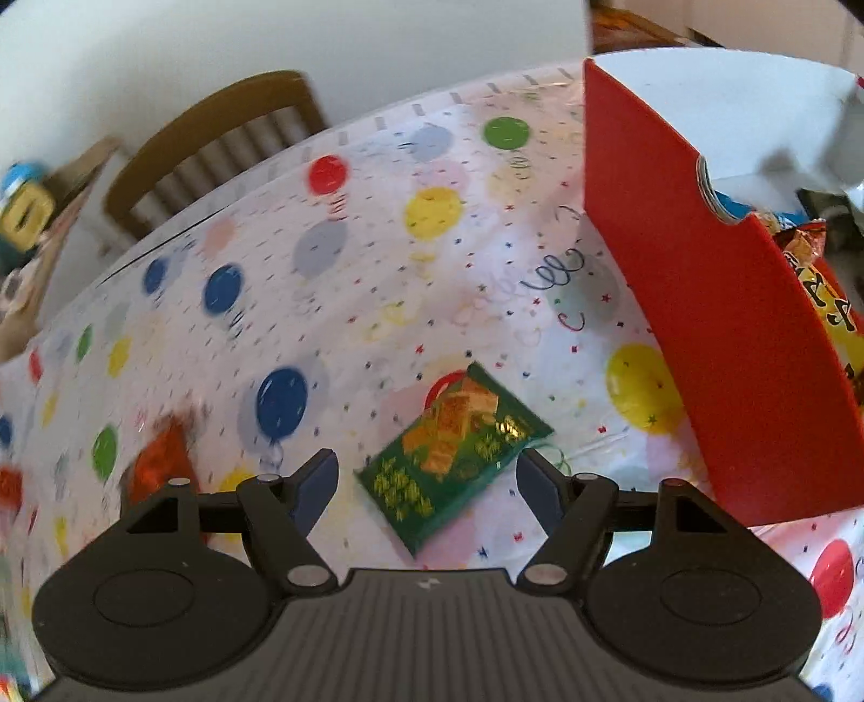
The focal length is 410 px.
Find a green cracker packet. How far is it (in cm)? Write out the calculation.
Pixel: (475, 427)
Endpoints: (383, 512), (513, 396)
Span in pixels = √((513 - 383)² + (512 - 396)²) = 174 px
Real span ≈ 8.2 cm
Distance from the camera = focal length · real span / span in pixels = 410 · 8.2 / 174 = 19.3 cm
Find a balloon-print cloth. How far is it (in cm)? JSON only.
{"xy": [421, 240], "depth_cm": 25.3}
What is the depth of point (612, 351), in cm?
18.9
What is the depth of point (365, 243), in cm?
26.5
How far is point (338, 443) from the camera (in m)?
0.209
